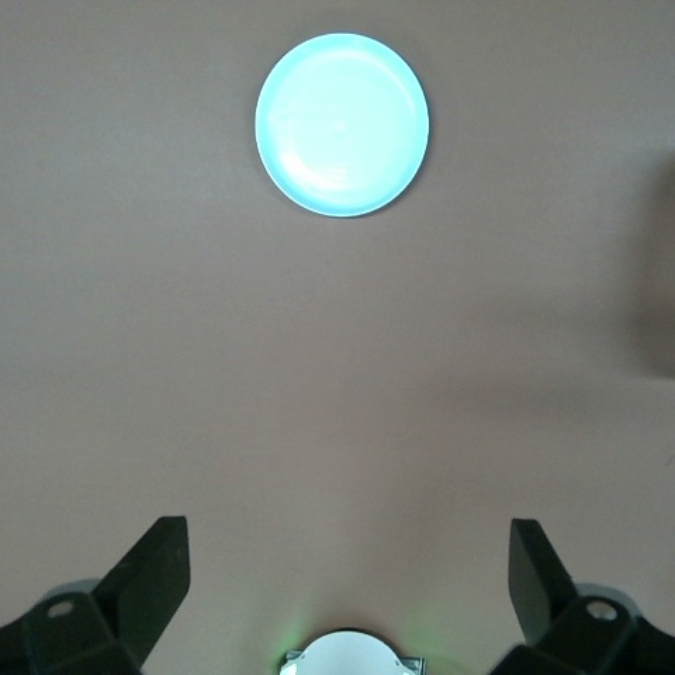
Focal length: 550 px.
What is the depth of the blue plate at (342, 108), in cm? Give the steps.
Physical span ≈ 18.5 cm
Edge pixels: (342, 34), (342, 215)
Span in the image = 215 − 34 = 181 px
Depth = focal length × physical span / span in the image = 550 × 18.5 / 181 = 56.2 cm
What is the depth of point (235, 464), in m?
0.68
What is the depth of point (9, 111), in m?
0.60
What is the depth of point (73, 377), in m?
0.67
